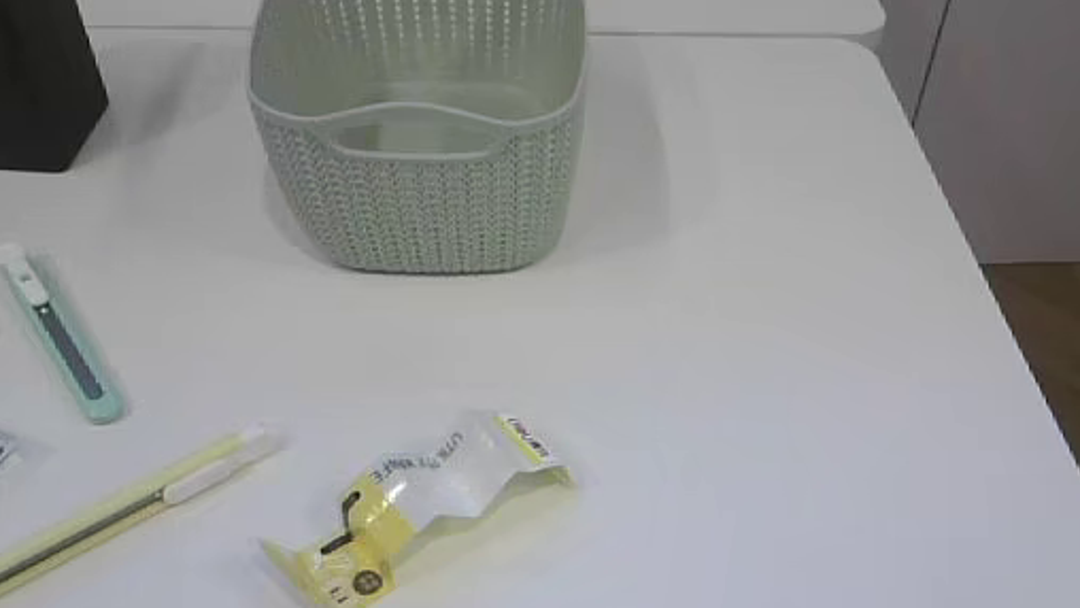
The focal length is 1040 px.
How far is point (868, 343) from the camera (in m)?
0.510
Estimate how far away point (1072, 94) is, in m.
1.388
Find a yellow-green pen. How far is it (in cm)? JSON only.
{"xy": [186, 479], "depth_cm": 41.6}
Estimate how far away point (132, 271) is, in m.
0.511
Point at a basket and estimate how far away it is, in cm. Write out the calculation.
Position in the image: (398, 166)
Opposite edges: (258, 124), (581, 124)
Span in the image = 581 - 258 = 323 px
True span ≈ 14.0 cm
Depth = focal length × true span / span in the image = 1040 × 14.0 / 323 = 45.1 cm
